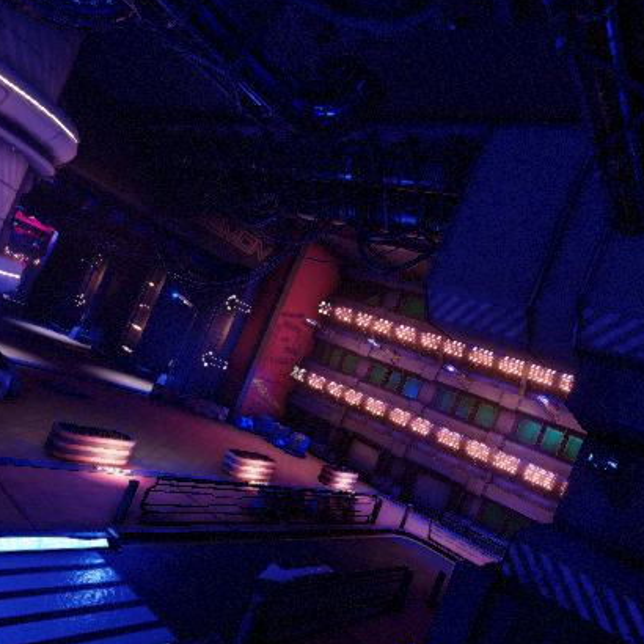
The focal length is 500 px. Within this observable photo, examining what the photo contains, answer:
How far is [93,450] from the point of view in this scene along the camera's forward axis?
1545 cm

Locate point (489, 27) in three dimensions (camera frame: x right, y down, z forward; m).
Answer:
(3.41, -5.80, 10.42)

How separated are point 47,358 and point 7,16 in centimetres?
1901

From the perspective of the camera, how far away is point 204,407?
30467 mm

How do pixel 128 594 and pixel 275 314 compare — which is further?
pixel 275 314

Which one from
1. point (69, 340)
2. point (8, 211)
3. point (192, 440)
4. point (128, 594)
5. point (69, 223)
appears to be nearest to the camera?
point (128, 594)

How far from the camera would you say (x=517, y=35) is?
33.6 ft

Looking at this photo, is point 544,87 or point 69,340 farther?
point 69,340

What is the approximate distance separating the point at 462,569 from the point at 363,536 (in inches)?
411

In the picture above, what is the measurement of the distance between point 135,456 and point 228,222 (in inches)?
646

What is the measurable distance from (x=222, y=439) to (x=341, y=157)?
49.5ft

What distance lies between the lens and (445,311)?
12.6 metres

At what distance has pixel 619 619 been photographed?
7285 millimetres

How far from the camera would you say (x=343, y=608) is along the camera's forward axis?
11817 millimetres

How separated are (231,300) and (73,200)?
970 cm

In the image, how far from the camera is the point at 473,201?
1266 centimetres

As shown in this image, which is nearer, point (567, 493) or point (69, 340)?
point (567, 493)

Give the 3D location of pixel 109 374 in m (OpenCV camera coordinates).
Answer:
(-12.69, 3.46, 32.63)

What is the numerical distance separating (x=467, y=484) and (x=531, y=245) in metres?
16.8

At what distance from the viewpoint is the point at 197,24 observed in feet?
35.2

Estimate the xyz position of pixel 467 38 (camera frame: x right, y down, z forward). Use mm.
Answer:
(3126, -5868, 10993)

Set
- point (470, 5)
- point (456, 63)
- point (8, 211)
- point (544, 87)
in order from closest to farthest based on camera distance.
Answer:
point (470, 5) → point (544, 87) → point (456, 63) → point (8, 211)

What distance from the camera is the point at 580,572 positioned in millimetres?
7890
